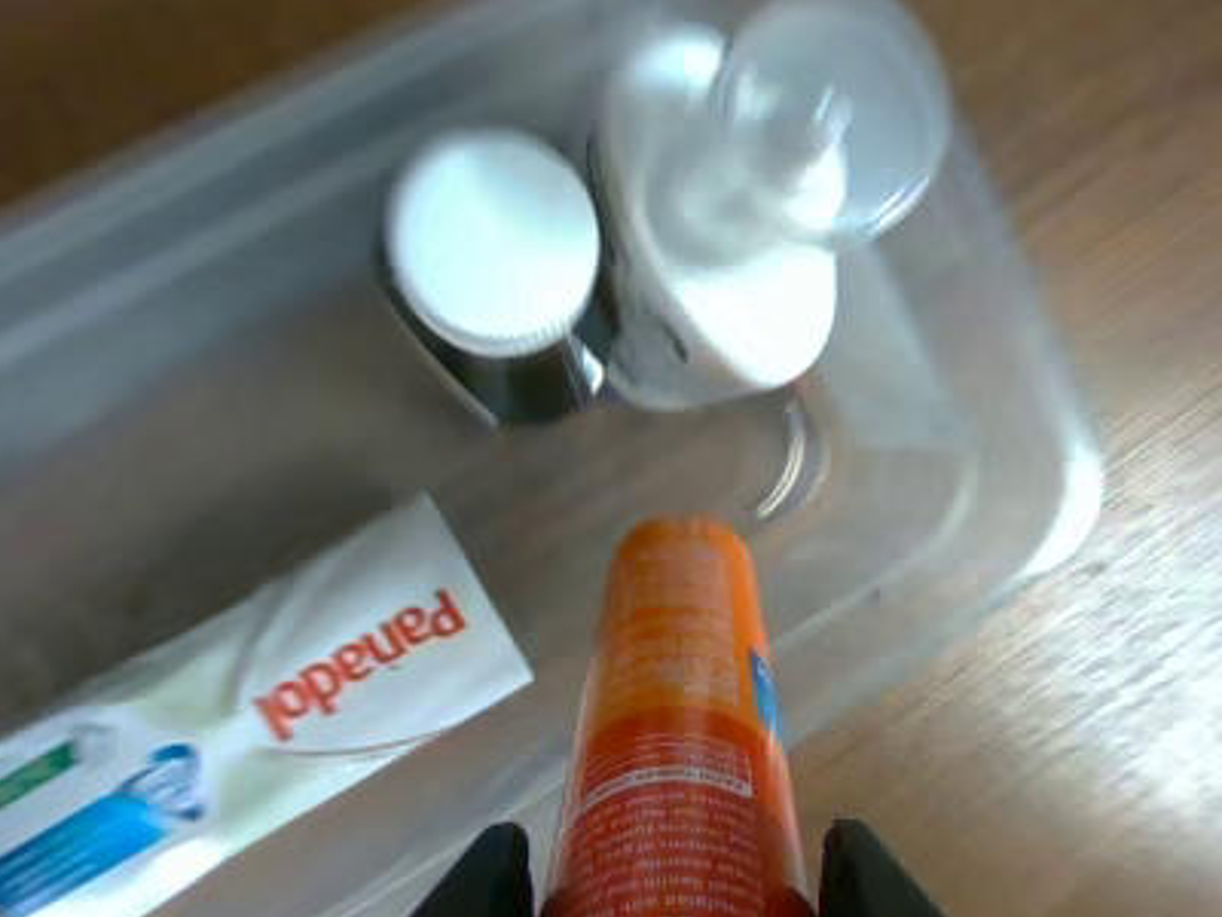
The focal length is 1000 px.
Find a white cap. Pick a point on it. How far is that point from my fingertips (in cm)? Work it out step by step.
Where the fingertips would meet: pixel (676, 876), depth ≈ 9.5 cm
White cap: pixel (490, 212), depth ≈ 14.1 cm
Ahead = object depth − fingertip depth = 14.1 − 9.5 = 4.6 cm
Right of the fingertips ≈ -2.7 cm
Down from the fingertips ≈ -7.8 cm
Total distance = √(ahead² + right² + down²) = √(4.6² + (-2.7)² + (-7.8)²) = 9.4 cm
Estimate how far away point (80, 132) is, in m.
0.232
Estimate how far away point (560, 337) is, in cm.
15.4
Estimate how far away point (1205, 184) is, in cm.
29.5
